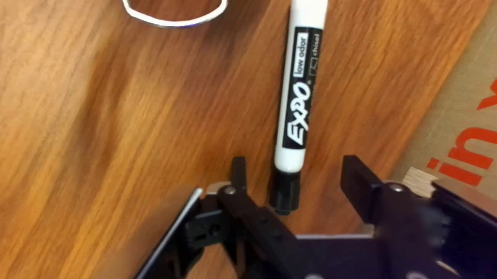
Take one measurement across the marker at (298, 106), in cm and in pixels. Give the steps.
Actual size ≈ 1.6 cm
Edges: (280, 104), (310, 108)
Size in pixels = √((310 − 280)² + (108 − 104)²) = 30 px
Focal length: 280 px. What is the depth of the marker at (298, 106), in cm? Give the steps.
Distance = focal length × actual size ÷ size in pixels = 280 × 1.6 ÷ 30 = 14.9 cm
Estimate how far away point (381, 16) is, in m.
0.16
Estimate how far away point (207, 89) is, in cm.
15.2
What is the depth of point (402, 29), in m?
0.17
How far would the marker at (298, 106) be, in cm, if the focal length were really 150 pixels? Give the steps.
Distance = focal length × actual size ÷ size in pixels = 150 × 1.6 ÷ 30 = 8.0 cm
